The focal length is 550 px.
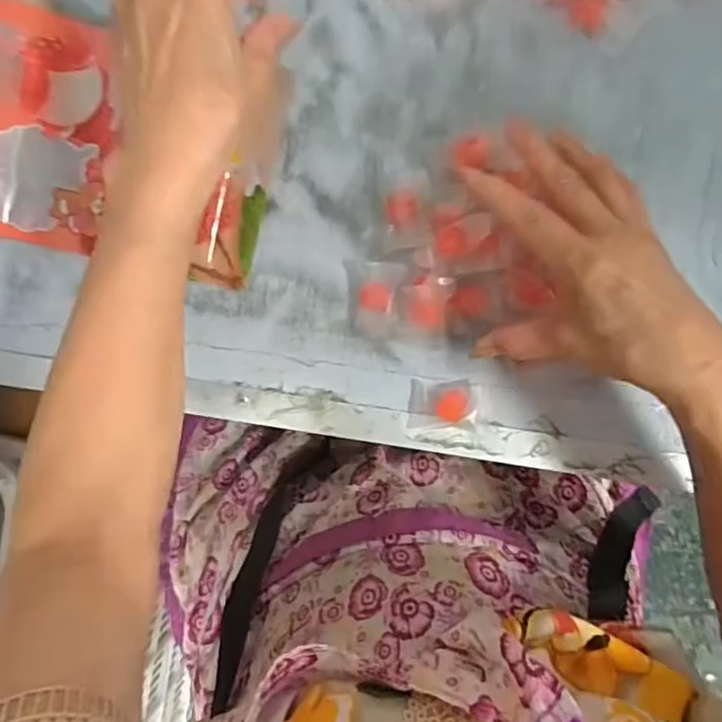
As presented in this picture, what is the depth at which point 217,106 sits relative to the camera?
0.262 metres

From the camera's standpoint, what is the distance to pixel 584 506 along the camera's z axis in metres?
0.426

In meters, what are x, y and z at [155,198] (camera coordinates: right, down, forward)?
(-0.097, -0.077, 0.258)

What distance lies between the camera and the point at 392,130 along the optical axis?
14.59 inches

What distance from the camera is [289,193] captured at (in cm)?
38.2

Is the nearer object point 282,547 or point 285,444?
point 282,547

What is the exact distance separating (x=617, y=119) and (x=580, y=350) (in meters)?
0.173

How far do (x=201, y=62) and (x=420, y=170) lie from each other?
0.154 m

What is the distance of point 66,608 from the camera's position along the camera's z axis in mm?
244

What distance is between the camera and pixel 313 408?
0.387m

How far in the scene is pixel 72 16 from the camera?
1.255ft

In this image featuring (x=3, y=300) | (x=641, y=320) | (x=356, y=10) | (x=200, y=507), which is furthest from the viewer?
(x=200, y=507)

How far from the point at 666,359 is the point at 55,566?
1.014ft

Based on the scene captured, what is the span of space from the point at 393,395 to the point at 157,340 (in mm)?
166

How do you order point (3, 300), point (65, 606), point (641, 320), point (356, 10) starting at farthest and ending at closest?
point (3, 300) → point (356, 10) → point (641, 320) → point (65, 606)

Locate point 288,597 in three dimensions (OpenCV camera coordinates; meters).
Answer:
(-0.051, 0.166, 0.384)

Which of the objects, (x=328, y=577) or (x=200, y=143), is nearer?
(x=200, y=143)

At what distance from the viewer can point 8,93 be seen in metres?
0.381

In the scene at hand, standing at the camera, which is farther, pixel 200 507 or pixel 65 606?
pixel 200 507

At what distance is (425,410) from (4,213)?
1.083ft

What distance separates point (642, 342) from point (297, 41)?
11.57 inches

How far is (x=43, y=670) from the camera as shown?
0.753 ft

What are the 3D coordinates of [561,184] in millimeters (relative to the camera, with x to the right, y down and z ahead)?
(111, -98, 301)
